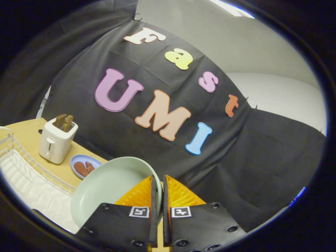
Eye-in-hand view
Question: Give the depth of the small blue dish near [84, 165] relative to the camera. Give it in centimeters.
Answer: 44.6 cm

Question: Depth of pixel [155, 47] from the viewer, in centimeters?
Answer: 83.8 cm

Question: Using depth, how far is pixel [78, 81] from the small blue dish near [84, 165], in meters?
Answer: 0.711 m

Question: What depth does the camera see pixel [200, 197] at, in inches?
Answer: 37.1 in

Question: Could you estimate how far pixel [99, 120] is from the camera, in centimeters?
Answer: 71.1 cm

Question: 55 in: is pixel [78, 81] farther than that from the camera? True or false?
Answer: false

